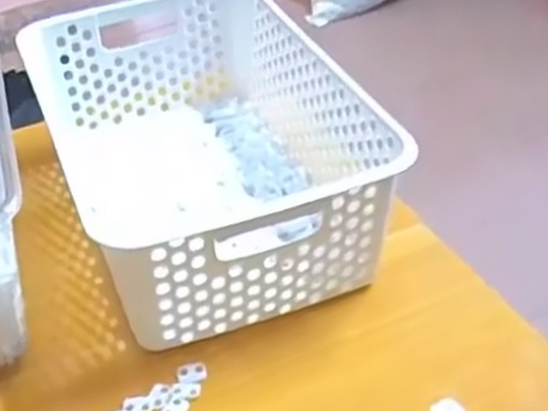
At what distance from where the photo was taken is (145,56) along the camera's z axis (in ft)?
2.314

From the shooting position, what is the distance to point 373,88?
237.8cm

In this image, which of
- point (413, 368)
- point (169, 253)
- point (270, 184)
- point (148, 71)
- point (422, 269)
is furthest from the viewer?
point (148, 71)

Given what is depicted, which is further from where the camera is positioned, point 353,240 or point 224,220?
point 224,220

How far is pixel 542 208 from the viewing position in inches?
87.86

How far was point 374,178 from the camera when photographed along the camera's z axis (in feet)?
1.642

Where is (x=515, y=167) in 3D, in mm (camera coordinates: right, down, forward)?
(650, -101, 2255)

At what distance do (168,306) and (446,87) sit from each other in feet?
6.185

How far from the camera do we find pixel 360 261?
0.544 meters

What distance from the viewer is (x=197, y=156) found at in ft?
2.207

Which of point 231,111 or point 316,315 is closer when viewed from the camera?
point 316,315

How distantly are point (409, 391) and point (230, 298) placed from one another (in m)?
0.122

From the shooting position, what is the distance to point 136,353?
52.7 cm

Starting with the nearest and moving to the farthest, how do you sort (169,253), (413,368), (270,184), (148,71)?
(169,253) < (413,368) < (270,184) < (148,71)

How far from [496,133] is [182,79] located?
1.681 meters

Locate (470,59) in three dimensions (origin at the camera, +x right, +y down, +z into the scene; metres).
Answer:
(0.519, -0.387, 2.210)

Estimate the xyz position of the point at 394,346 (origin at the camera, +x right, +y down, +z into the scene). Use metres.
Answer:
(0.077, 0.090, 0.525)

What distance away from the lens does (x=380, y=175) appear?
502 millimetres

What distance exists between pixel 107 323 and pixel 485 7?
5.887 feet

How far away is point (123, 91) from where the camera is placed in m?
0.711

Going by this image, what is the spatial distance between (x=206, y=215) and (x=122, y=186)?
3.02 inches

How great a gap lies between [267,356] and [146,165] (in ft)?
0.714

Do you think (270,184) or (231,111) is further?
(231,111)
